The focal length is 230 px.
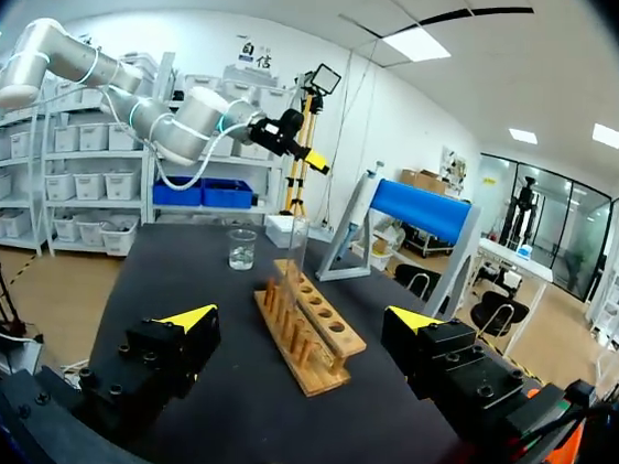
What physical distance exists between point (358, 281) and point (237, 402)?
0.434 metres

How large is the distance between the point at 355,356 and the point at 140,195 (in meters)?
2.123

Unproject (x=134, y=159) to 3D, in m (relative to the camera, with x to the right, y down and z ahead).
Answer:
(-1.704, -0.705, 1.718)

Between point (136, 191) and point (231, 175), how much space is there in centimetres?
103.3

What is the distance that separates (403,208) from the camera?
0.413 meters

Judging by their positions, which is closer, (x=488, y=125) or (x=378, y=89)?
(x=378, y=89)

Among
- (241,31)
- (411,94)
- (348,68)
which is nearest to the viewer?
(241,31)

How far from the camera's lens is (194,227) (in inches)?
28.70

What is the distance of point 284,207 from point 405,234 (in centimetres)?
216.4

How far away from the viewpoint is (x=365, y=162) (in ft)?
9.927

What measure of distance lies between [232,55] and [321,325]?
8.545ft

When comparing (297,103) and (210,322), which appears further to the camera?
(297,103)

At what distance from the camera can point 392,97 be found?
2.860m

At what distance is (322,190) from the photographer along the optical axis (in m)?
2.859

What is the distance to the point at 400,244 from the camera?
10.378 ft

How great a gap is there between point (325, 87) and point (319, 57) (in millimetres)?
1036

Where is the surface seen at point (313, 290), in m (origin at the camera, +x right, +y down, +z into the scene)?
(0.006, 0.091, 0.356)

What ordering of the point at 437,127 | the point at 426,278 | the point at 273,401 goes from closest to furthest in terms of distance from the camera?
the point at 273,401 → the point at 426,278 → the point at 437,127

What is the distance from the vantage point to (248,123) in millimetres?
469

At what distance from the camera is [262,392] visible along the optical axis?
24.4cm

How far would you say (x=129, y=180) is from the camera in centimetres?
142.9

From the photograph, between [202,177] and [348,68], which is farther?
[348,68]

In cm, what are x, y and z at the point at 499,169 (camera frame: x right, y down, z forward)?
(474.4, -152.1, 417.9)
